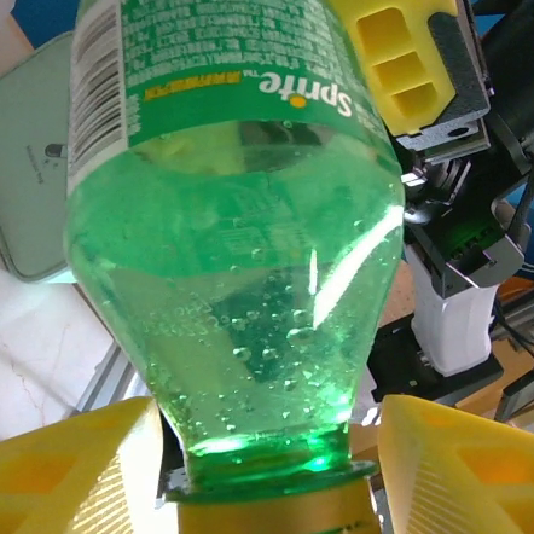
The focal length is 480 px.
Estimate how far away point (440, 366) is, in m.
0.440
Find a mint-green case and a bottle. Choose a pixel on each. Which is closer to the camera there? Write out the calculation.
Mint-green case: at (10, 129), depth ≈ 56.7 cm
Bottle: at (234, 238), depth ≈ 6.3 cm
Comparison: 6.3 < 56.7
Closer: bottle
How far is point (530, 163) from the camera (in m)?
0.250
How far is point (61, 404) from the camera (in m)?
0.536
